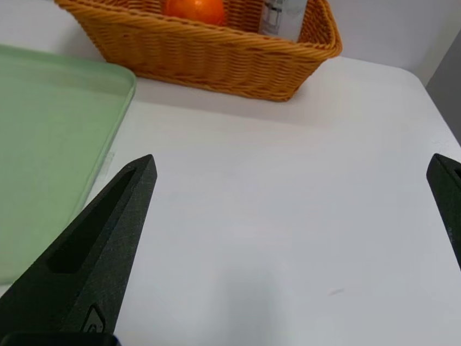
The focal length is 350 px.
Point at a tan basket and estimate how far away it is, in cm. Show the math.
Position in the image: (224, 59)
Edges: (74, 17), (340, 50)
Size in pixels = √((340 - 74)² + (50 - 17)²) = 268 px
Physical size ≈ 26.2 cm
Depth = focal length × physical size / size in pixels = 350 × 26.2 / 268 = 34.2 cm
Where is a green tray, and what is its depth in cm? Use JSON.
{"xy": [16, 109], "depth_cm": 33.2}
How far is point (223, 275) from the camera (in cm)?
25.9
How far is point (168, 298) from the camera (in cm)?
23.9
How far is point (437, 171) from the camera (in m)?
0.115
